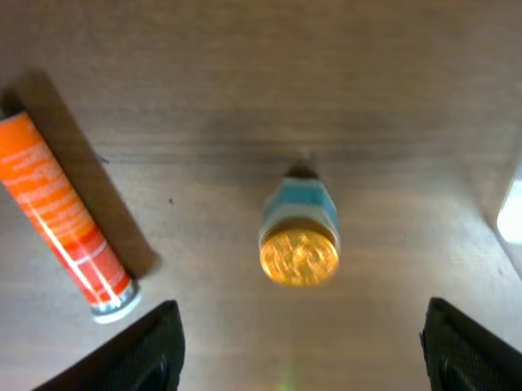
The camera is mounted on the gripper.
Operator: Which way should you move, and how far in each direction, so you point directly at the orange tube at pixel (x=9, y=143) (centimeters)? Round it. Just the number. Use signs: + is left and up.
Robot: (15, 1)
Operator: From the fingertips, how far forward (along the gripper axis) is the orange tube (centimeters)? Round it. Just the number.
Robot: 10
